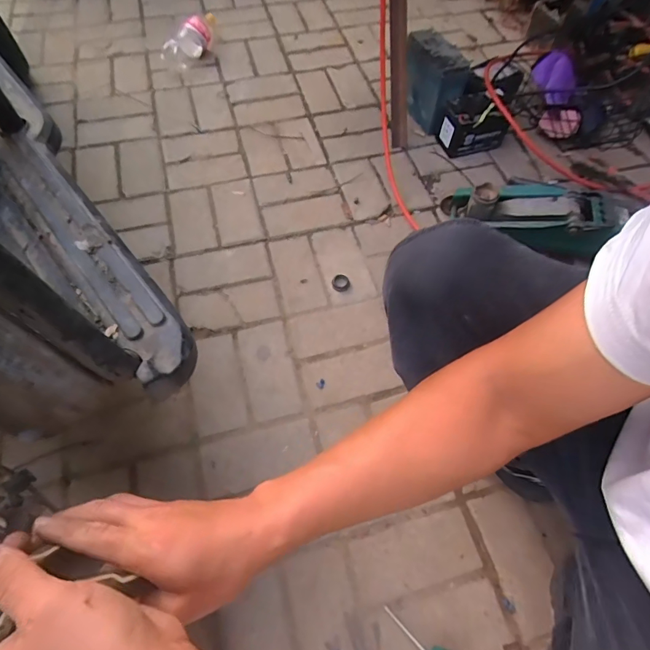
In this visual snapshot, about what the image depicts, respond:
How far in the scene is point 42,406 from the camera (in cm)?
37.5

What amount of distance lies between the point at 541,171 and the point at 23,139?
1.074m

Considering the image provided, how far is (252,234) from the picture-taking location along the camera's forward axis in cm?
90.9

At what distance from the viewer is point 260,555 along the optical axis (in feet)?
0.960

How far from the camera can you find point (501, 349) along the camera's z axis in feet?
1.048

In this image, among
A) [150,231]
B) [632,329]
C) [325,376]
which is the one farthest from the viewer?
[150,231]

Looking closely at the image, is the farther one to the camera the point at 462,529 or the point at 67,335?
the point at 462,529

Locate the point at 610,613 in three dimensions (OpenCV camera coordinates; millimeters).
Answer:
(229, 231, 335)

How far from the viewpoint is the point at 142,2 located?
1.370 meters

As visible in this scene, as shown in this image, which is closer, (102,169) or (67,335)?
(67,335)

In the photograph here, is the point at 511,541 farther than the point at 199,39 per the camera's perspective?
No

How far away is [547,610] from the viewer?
596 millimetres

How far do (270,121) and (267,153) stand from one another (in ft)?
0.521

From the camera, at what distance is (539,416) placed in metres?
0.311

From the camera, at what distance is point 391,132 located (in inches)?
42.27

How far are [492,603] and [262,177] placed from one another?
93.7 cm

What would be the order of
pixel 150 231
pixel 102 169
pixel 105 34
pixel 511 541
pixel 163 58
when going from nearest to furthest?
pixel 511 541 → pixel 150 231 → pixel 102 169 → pixel 163 58 → pixel 105 34

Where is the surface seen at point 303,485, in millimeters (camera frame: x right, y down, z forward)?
(-16, 122, 317)

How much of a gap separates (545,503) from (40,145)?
0.978m

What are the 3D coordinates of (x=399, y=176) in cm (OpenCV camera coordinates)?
(17.8, -35.8, 100.5)

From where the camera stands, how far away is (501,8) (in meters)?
1.308

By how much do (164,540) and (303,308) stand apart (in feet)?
1.963

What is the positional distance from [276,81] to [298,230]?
0.494 metres
